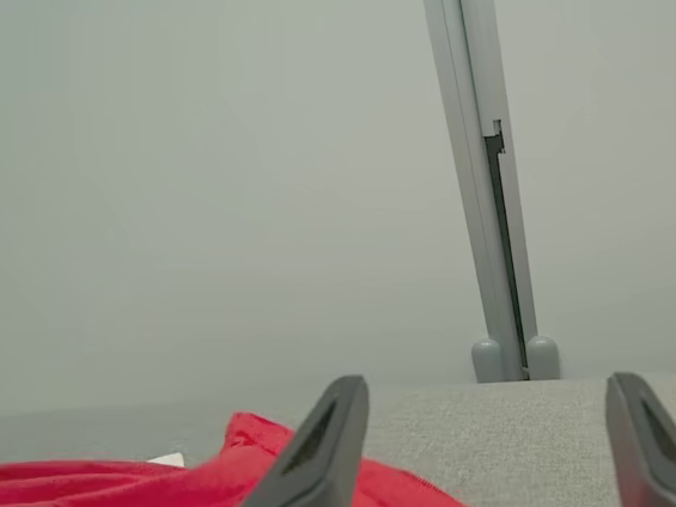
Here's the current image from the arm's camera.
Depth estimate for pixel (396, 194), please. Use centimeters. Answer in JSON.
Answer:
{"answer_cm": 67.9}
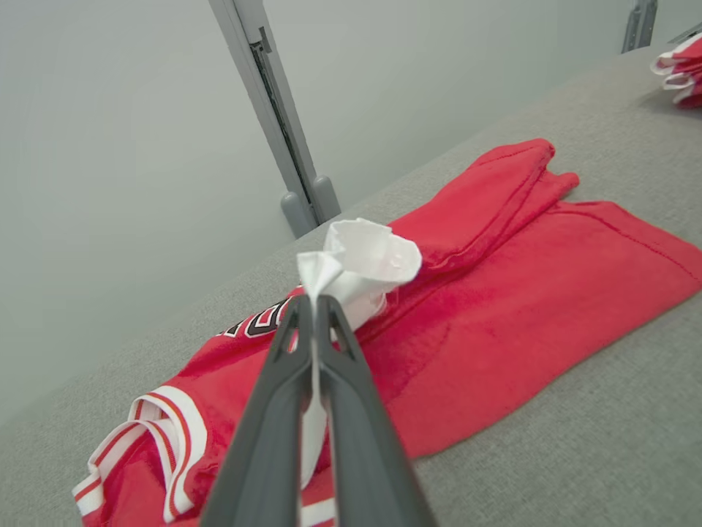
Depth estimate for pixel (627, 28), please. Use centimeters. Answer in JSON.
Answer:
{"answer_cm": 89.6}
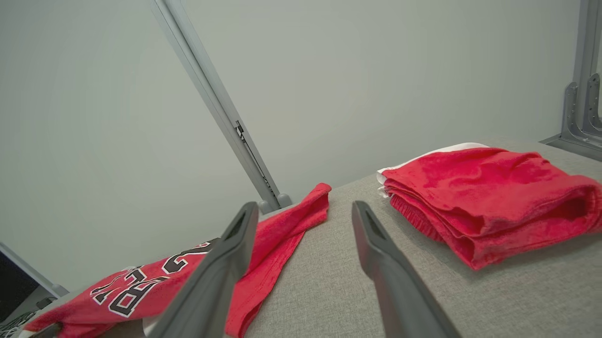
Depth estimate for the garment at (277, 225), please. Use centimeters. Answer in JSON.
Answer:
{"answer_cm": 30.1}
